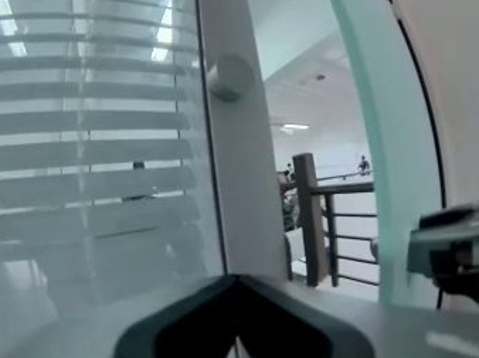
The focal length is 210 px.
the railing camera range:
164 cm.
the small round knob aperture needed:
3 cm.
